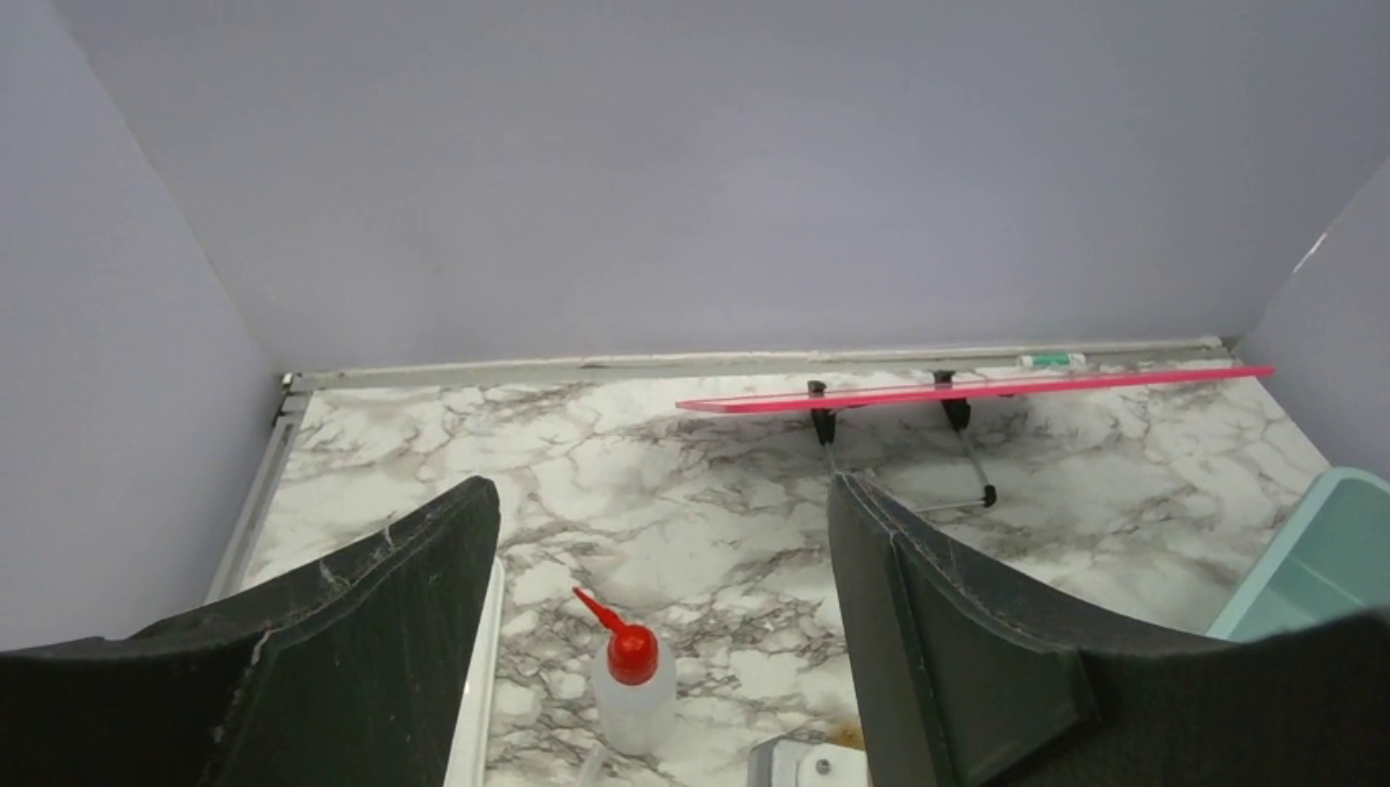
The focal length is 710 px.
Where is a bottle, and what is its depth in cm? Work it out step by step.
Location: (635, 663)
Opposite edges: (592, 674), (672, 659)
Span in pixels = sqrt((672 - 592)**2 + (674 - 659)**2) = 81 px
Physical span ~ 5.5 cm
Depth = focal length * physical span / span in pixels = 710 * 5.5 / 81 = 48.2 cm
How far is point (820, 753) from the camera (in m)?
0.292
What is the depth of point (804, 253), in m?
0.746
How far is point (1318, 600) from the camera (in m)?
0.624
